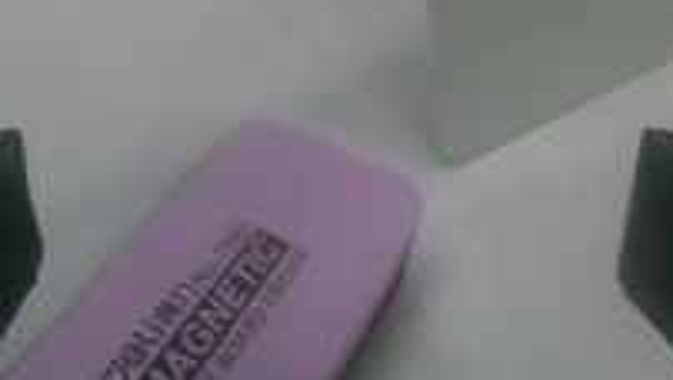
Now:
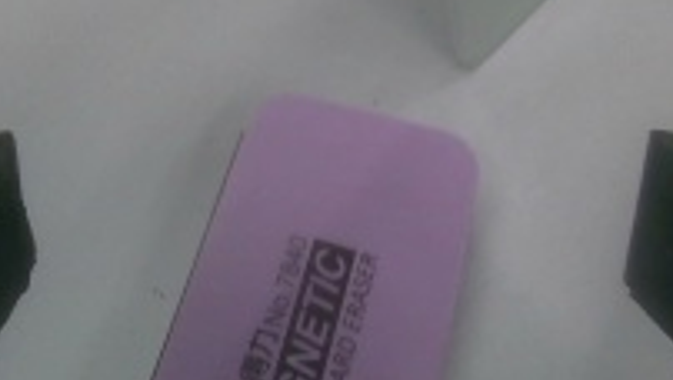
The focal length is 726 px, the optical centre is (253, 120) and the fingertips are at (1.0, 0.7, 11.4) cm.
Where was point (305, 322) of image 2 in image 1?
[226, 288]
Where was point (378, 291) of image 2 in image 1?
[301, 280]
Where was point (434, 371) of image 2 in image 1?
[335, 356]
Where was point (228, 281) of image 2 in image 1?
[168, 245]
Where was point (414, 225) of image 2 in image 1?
[351, 237]
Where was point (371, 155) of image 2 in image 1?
[327, 176]
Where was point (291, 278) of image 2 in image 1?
[225, 251]
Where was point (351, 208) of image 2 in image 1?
[295, 210]
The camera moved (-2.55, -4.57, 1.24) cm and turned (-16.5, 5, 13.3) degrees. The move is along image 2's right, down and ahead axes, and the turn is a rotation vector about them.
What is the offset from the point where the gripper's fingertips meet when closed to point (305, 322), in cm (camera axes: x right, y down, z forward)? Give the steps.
Match in image 1: (226, 288)
Lens distortion: small
With the camera's turn undone = (226, 288) rotated by (16.5, -5, -13.3) degrees = (179, 87)
Shift in y = 87 - 322 = -235 px
Pixels from centre = 87 - 120 = -33 px
Depth = (focal length * move down - pixels from centre * move ahead) / shift = (726 * (-4.57) - (-33) * 1.24) / (-235) = (-3317.82 - (-40.92)) / (-235) = -3276.9 / (-235) = 13.9 cm
Right of the camera = (x - centre x) * depth / focal length = (305 - 253) * 13.9 / 726 = 1.0 cm
Down from the camera = (y - centre y) * depth / focal length = (322 - 120) * 13.9 / 726 = 3.9 cm
Offset = (right, down, depth) - fingertips = (1.0, 3.9, 13.9) - (1.0, 0.7, 11.4) = (0.0, 3.2, 2.5) cm
Would closing now pinch that exact spot? no
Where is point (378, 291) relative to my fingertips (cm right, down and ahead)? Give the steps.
Match in image 1: (301, 280)
Lens distortion: small
With the camera's turn undone = (301, 280) rotated by (16.5, -5, -13.3) degrees = (248, 62)
Shift in y = 62 - 291 = -229 px
Pixels from centre = 62 - 120 = -58 px
Depth = (focal length * move down - pixels from centre * move ahead) / shift = (726 * (-4.57) - (-58) * 1.24) / (-229) = (-3317.82 - (-71.92)) / (-229) = -3245.9 / (-229) = 14.2 cm
Right of the camera = (x - centre x) * depth / focal length = (378 - 253) * 14.2 / 726 = 2.4 cm
Down from the camera = (y - centre y) * depth / focal length = (291 - 120) * 14.2 / 726 = 3.3 cm
Offset = (right, down, depth) - fingertips = (2.4, 3.3, 14.2) - (1.0, 0.7, 11.4) = (1.4, 2.6, 2.8) cm
Would closing now pinch that exact spot? no
